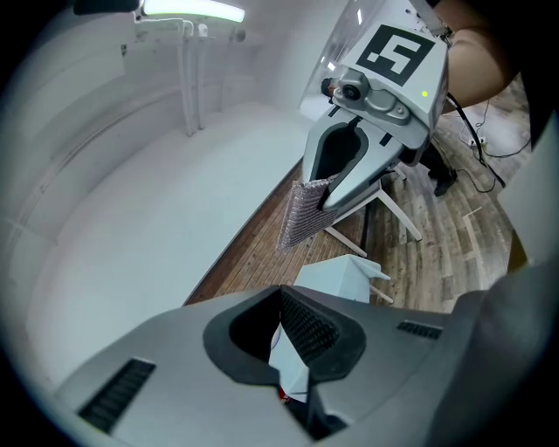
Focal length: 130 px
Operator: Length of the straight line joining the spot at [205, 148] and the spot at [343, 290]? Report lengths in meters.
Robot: 1.911 m
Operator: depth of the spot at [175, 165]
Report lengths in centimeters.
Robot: 115.1 cm
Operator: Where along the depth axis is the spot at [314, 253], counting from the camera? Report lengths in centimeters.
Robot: 139.1 cm
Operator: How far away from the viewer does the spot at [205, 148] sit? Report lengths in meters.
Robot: 1.360 m
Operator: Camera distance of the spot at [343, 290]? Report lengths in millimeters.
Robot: 642 mm
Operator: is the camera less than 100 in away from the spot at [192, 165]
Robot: Yes
